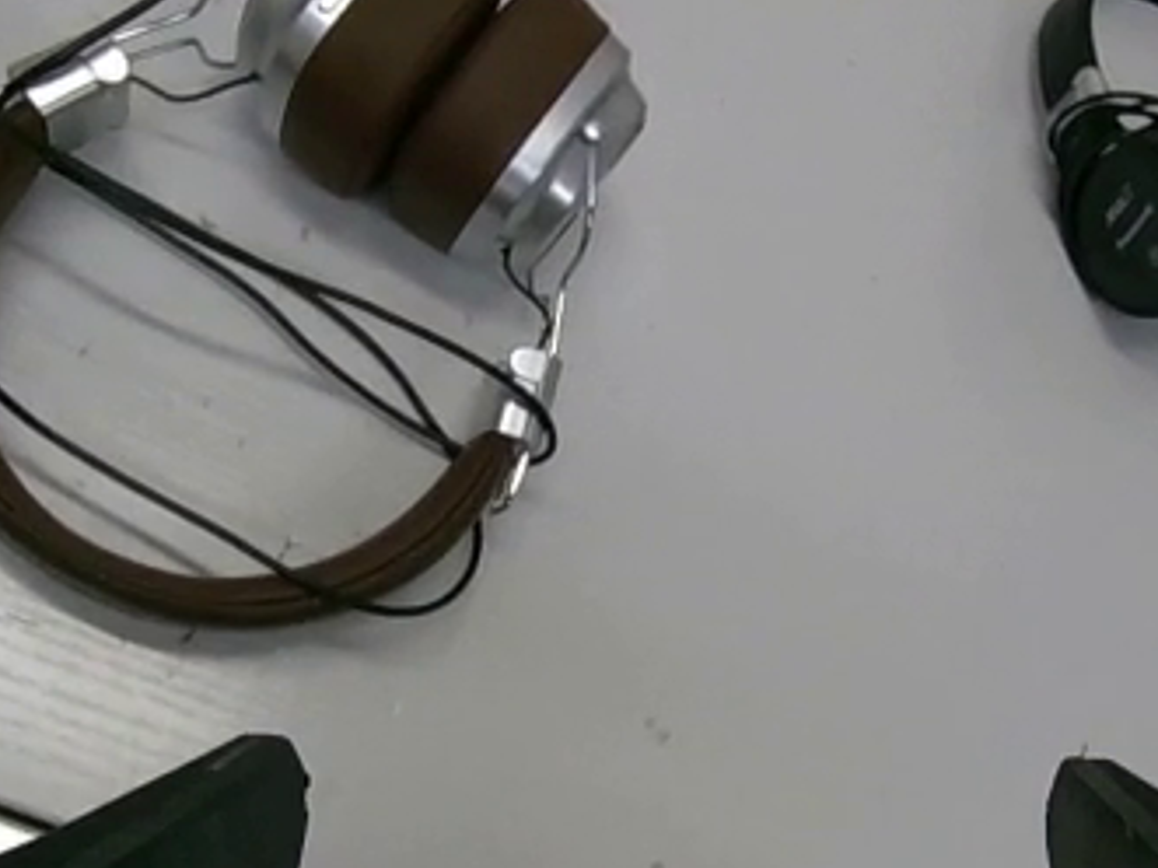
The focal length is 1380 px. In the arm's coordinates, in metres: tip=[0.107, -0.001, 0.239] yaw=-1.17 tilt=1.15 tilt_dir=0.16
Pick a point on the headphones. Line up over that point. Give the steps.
Headphones: pixel (428, 64)
Where the gripper would land: (288, 846)
Gap right in the image ≈ 0.009 m
Gap up in the image ≈ 0.188 m
Image right, in the arm's axes = (cos(yaw), sin(yaw)) = (cos(-1.17), sin(-1.17)) = (0.390, -0.921)
Image up, in the arm's axes = (-sin(yaw), cos(yaw)) = (0.921, 0.390)
Move = gap right * image right + gap up * image up = 0.009 * (0.390, -0.921) + 0.188 * (0.921, 0.390) = (0.177, 0.065) m
Target = tip + move = (0.107, -0.001) + (0.177, 0.065) = (0.284, 0.064) m
Length of the move = sqrt(0.177^2 + 0.065^2) = 0.189 m
Lined up before the move (within 0.02 m)? 0.189 >= 0.02, so no
